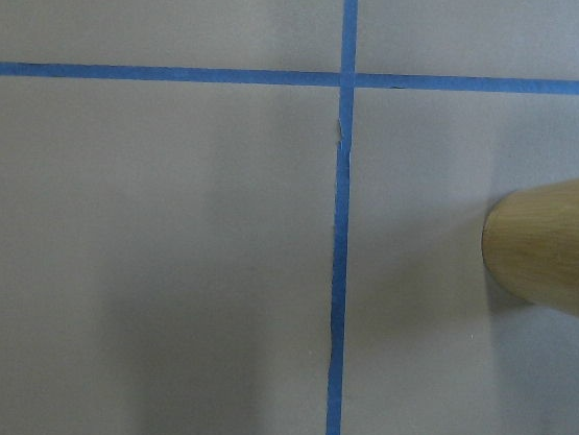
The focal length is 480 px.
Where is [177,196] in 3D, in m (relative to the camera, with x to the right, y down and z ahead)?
(-0.080, -0.015, 0.347)

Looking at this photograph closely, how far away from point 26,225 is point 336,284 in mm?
226

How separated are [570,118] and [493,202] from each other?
0.268 ft

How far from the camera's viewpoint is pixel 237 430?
1.114 feet

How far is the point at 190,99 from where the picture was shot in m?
0.349

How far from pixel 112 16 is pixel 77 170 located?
115 millimetres

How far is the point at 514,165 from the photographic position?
339 millimetres

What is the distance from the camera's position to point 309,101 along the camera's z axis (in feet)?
1.135

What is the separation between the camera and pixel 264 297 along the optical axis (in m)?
0.342

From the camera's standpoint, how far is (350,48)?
34.6 cm

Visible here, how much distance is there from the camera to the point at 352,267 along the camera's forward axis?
1.118 feet

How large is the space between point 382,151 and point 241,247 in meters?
0.122

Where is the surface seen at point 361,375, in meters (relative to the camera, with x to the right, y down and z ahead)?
(0.050, 0.110, 0.338)

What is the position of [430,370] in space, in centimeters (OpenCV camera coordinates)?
(9.9, 10.7, 33.6)

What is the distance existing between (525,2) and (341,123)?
15.9cm

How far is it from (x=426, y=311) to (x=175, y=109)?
0.753ft

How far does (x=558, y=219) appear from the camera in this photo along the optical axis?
24.5 centimetres

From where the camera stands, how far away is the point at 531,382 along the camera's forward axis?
333 millimetres
